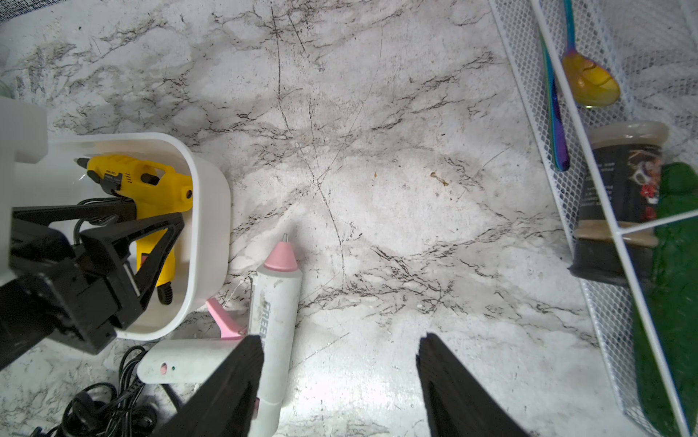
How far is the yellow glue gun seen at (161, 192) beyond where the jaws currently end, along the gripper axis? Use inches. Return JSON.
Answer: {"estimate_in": 6.0}
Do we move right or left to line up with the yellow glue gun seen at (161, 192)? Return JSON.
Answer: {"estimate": "left"}
